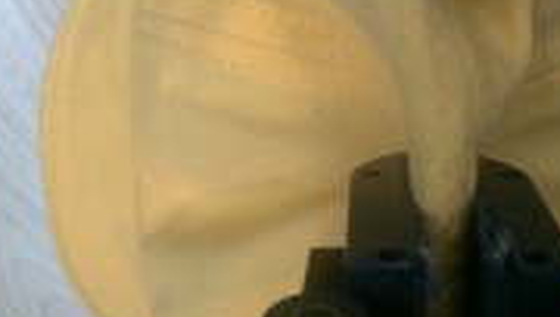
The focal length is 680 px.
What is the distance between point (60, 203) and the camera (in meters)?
0.214

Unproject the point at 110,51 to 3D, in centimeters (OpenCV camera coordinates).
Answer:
(-4.8, -3.1, 20.2)

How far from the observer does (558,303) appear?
0.238ft

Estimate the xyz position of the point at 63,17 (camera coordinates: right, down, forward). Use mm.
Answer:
(-64, -42, 214)

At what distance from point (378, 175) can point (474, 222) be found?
0.059 ft

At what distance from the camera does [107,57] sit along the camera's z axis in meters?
0.203

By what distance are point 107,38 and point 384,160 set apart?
11.7 cm

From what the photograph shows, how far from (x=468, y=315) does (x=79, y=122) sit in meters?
0.149

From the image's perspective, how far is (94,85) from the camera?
20.5 cm

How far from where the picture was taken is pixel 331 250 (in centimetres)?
9.2

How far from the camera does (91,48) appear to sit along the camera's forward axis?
20.6cm

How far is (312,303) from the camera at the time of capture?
0.247 ft

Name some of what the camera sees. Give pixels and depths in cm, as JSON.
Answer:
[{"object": "yellow cloth", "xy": [440, 169], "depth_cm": 9.3}]

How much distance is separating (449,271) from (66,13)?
156mm

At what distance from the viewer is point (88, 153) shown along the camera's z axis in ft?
0.683
